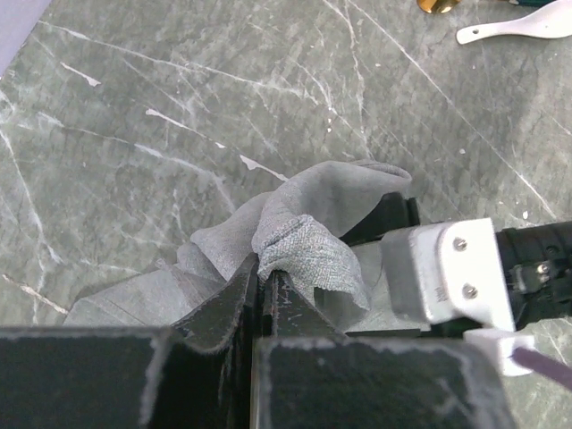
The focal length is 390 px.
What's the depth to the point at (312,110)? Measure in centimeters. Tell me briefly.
41.8 cm from the camera.
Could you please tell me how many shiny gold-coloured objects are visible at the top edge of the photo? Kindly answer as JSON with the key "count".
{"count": 1}
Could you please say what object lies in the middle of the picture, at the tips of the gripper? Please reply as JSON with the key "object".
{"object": "grey cloth"}
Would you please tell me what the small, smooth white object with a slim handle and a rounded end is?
A white spoon
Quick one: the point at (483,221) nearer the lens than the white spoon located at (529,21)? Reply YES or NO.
YES
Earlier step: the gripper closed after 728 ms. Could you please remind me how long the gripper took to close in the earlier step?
The gripper took 728 ms to close.
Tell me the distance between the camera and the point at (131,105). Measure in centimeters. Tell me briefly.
41.3 cm, roughly.
